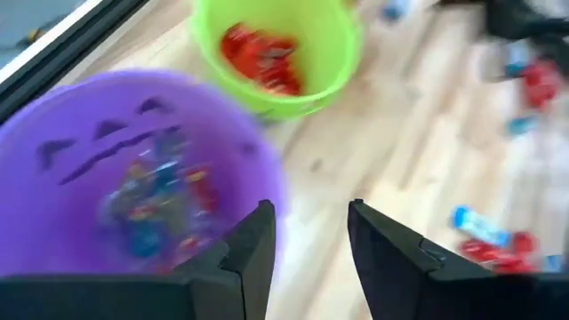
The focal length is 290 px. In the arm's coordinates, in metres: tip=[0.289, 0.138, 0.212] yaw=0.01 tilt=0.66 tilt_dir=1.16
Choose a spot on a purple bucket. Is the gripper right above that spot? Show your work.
Purple bucket: at (50, 140)
Spot straight below the gripper: (235, 227)
Offset right in the image: about -0.140 m
Offset up in the image: about 0.053 m
Image right, in the arm's axes = (cos(yaw), sin(yaw)) = (cos(0.01), sin(0.01)) = (1.000, 0.010)
Image up, in the arm's axes = (-sin(yaw), cos(yaw)) = (-0.010, 1.000)
Move = offset right * image right + offset up * image up = -0.140 * (1.000, 0.010) + 0.053 * (-0.010, 1.000) = (-0.141, 0.052) m
Target = tip + move = (0.289, 0.138) + (-0.141, 0.052) = (0.148, 0.190) m
Distance to move = sqrt((-0.141)^2 + 0.052^2) = 0.150 m
Lined up (within 0.02 m)? 0.150 >= 0.02, so no
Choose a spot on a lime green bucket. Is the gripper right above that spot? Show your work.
Lime green bucket: at (315, 20)
Spot straight below the gripper: (235, 227)
Offset right in the image: about 0.064 m
Offset up in the image: about 0.215 m
Image right, in the arm's axes = (cos(yaw), sin(yaw)) = (cos(0.01), sin(0.01)) = (1.000, 0.010)
Image up, in the arm's axes = (-sin(yaw), cos(yaw)) = (-0.010, 1.000)
Move = offset right * image right + offset up * image up = 0.064 * (1.000, 0.010) + 0.215 * (-0.010, 1.000) = (0.062, 0.216) m
Target = tip + move = (0.289, 0.138) + (0.062, 0.216) = (0.351, 0.354) m
Distance to move = sqrt(0.062^2 + 0.216^2) = 0.225 m
Lined up (within 0.02 m)? 0.225 >= 0.02, so no
